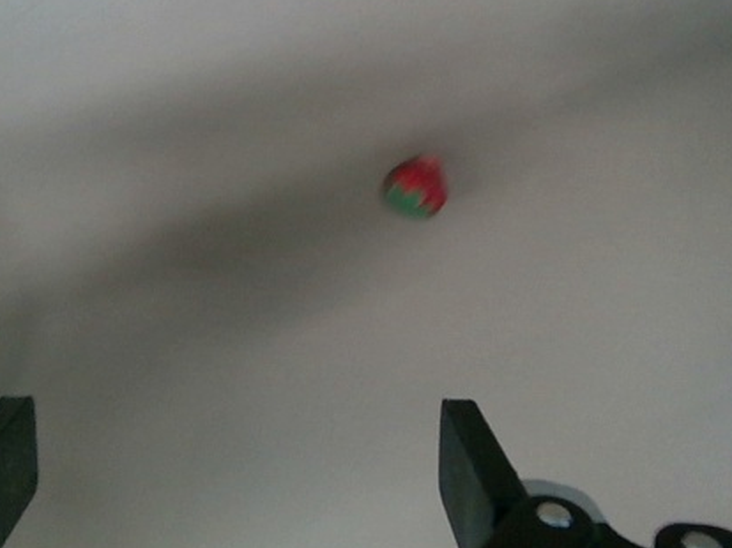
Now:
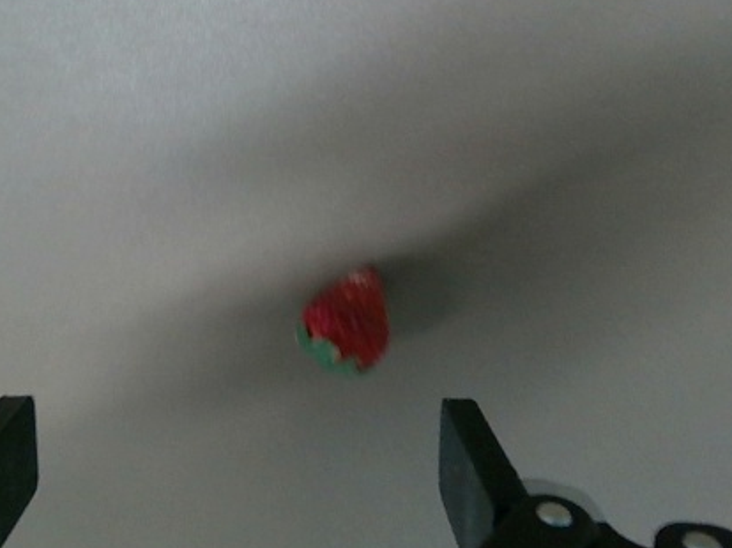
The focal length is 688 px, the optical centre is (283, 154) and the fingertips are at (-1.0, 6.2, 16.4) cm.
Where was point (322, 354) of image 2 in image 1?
[409, 201]
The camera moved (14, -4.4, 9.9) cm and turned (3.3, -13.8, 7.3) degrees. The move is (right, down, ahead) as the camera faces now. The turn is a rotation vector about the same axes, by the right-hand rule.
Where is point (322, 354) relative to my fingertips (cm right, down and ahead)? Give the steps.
In image 1: (409, 201)
Lens distortion: small
With the camera's turn undone = (409, 201) rotated by (-3.3, 13.8, -7.3) degrees = (601, 217)
Disparity in x = 601 − 322 = 279 px
Pixels from centre = 601 − 283 = 318 px
Depth = (focal length × move right − pixels from centre × move ahead) ÷ disparity = (688 × 14 − 318 × 9.9) ÷ 279 = (9632 − 3148.2) ÷ 279 = 6483.8 ÷ 279 = 23.2 cm
Right of the camera = (x − centre x) × depth ÷ focal length = (322 − 283) × 23.2 ÷ 688 = 1.3 cm
Down from the camera = (y − centre y) × depth ÷ focal length = (354 − 154) × 23.2 ÷ 688 = 6.7 cm
From the fingertips = (right, down, depth) − fingertips = (1.3, 6.7, 23.2) − (-1.0, 6.2, 16.4) = (2.3, 0.5, 6.8) cm
Would the fingertips close on that exact spot? no
